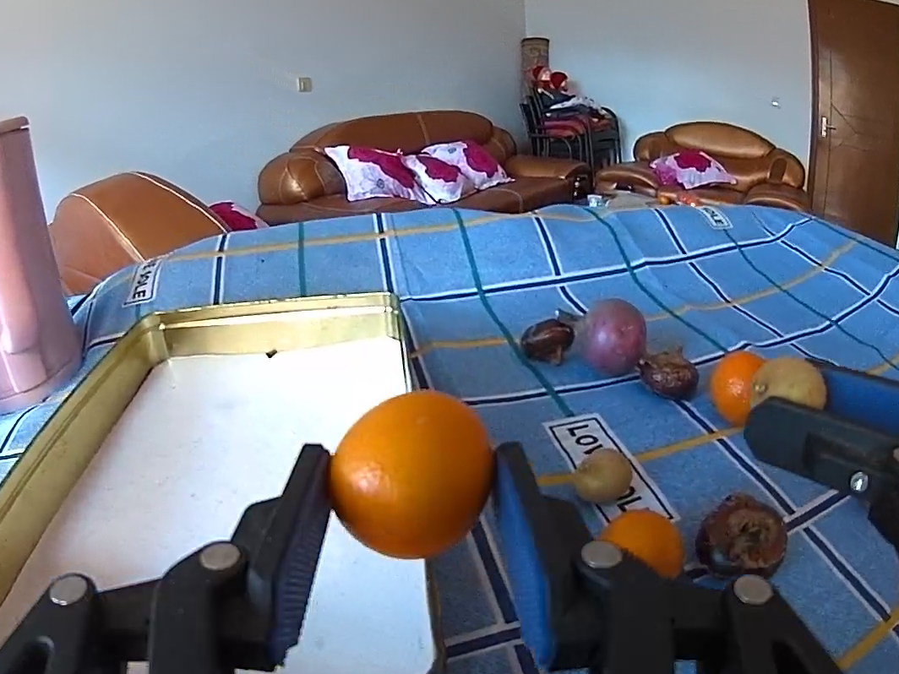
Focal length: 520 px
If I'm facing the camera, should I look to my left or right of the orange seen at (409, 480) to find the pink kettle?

Right

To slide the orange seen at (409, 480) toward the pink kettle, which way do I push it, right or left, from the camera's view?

Left

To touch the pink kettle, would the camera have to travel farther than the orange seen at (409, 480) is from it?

Yes

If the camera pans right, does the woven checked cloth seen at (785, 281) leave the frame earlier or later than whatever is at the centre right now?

Later

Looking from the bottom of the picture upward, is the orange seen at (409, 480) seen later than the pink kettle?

No

